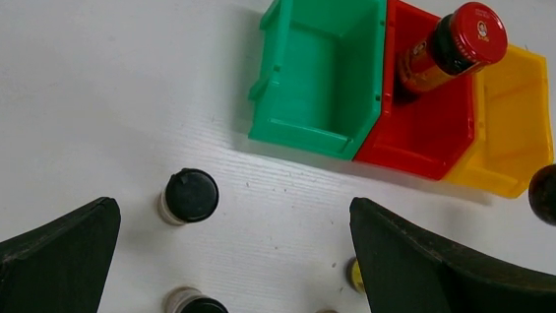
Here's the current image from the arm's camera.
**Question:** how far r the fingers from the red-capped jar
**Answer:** 12.9 in

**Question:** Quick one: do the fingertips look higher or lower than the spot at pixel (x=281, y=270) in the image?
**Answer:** higher

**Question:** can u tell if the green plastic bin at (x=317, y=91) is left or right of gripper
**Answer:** right

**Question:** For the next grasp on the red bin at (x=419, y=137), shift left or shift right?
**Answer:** right

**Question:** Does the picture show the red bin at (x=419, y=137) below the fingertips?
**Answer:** no

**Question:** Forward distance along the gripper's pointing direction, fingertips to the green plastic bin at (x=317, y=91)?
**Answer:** 10.7 in

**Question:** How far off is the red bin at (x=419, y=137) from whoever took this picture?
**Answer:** 19.0 in

